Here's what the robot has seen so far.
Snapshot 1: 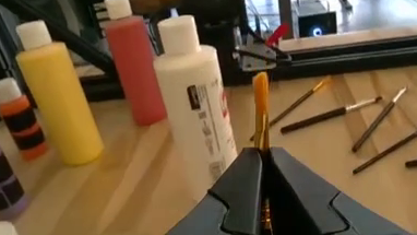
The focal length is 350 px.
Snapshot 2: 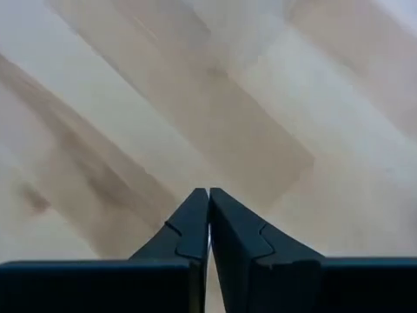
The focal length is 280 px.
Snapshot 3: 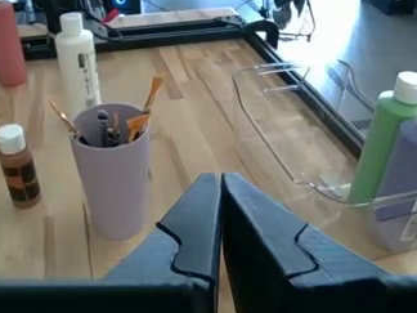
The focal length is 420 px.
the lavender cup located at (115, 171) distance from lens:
37.6 cm
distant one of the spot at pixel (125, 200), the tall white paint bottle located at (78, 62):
The tall white paint bottle located at (78, 62)
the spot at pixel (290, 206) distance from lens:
50.0 cm
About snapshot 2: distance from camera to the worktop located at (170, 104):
17.0 cm
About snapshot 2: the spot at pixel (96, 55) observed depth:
17.1 cm
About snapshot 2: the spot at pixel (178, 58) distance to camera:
17.0 cm
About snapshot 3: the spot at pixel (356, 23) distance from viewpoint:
307.8 cm
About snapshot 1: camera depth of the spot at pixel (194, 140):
28.2 cm
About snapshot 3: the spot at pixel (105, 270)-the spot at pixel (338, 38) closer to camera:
The spot at pixel (105, 270)
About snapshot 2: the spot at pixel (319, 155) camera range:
17.0 cm
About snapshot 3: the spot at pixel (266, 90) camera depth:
70.6 cm
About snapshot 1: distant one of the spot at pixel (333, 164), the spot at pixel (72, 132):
The spot at pixel (72, 132)
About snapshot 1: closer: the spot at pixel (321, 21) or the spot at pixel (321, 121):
The spot at pixel (321, 121)
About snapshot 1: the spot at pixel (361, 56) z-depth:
49.7 cm
